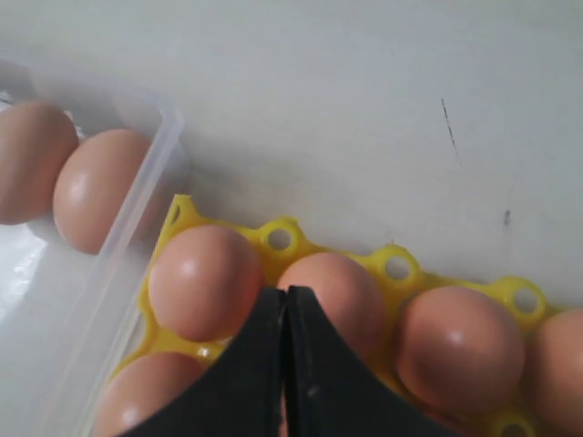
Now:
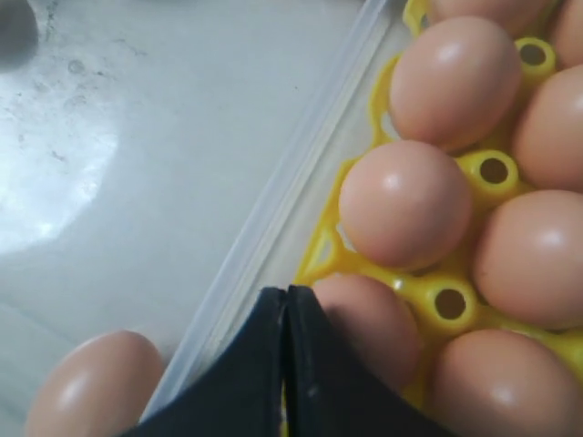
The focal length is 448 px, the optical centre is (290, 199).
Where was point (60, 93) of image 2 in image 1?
out of view
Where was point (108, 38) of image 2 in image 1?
out of view
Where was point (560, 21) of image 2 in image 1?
hidden
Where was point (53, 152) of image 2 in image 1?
out of view
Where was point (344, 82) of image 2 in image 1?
[113, 345]
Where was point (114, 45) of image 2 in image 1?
out of view
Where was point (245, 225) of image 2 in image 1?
out of view
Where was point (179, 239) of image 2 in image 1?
out of view
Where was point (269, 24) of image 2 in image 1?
[32, 286]
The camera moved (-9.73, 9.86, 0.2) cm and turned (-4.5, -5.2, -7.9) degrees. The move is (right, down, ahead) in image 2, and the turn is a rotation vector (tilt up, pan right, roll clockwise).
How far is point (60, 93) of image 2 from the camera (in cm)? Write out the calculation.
In image 1: out of view, so can't triangulate
Depth by eye ≈ 22.9 cm
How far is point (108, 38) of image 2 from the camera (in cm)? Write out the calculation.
In image 1: out of view, so can't triangulate
Depth by eye ≈ 23.6 cm
